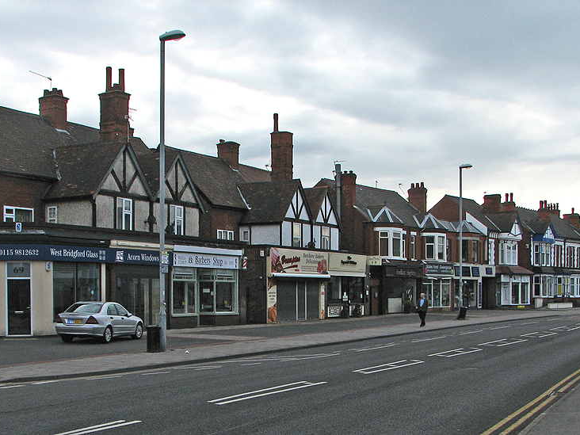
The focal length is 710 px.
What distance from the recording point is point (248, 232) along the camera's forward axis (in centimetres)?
4484

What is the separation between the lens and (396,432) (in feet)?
32.3

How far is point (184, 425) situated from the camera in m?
10.0

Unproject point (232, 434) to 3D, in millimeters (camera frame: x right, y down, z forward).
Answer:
(-761, 2874, 9418)

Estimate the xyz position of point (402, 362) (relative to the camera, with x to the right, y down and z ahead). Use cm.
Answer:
(305, 395, 1955)

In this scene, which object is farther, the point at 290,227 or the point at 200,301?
the point at 290,227

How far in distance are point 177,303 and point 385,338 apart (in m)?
10.5

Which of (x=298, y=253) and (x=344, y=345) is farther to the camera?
(x=298, y=253)

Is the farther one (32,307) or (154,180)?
(154,180)

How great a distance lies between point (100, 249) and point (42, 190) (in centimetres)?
606

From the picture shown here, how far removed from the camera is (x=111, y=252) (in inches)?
1200

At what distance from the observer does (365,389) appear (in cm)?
1398

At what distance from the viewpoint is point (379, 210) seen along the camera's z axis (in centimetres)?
5421

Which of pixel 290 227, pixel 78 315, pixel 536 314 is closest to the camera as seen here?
pixel 78 315

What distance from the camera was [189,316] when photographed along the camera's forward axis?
116 ft

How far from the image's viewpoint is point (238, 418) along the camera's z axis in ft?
34.7

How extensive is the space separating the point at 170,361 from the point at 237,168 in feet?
108

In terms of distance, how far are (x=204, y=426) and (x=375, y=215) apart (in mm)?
44618

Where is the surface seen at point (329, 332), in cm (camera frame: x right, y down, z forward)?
(182, 533, 3314)

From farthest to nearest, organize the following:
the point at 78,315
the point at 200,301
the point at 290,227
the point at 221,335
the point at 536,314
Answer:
the point at 536,314 → the point at 290,227 → the point at 200,301 → the point at 221,335 → the point at 78,315

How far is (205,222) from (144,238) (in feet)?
31.8

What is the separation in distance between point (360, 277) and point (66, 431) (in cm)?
4167

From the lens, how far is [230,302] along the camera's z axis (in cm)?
3851
